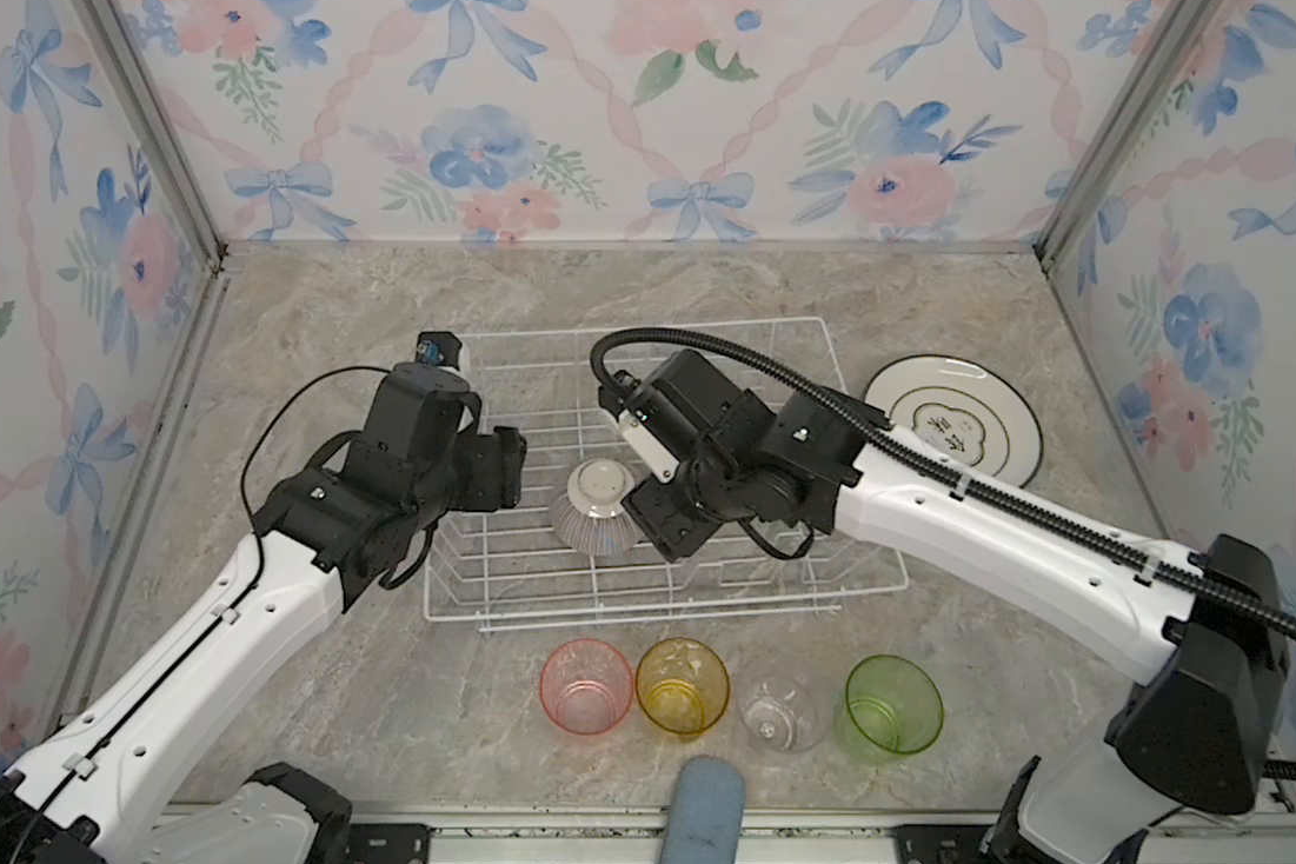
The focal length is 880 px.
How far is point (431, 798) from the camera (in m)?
0.798
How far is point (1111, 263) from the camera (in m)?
1.163
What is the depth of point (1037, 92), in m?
1.077
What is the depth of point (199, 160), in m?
1.155
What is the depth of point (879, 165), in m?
1.162
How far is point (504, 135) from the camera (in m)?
1.130
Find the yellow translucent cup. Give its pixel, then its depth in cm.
(682, 683), 84.9 cm
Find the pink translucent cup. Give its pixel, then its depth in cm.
(586, 685), 85.3 cm
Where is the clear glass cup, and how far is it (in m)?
(788, 710), 0.834 m
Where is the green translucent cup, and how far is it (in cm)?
(891, 708), 83.7 cm
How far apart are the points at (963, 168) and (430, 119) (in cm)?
70.2
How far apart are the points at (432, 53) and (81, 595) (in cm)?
72.2
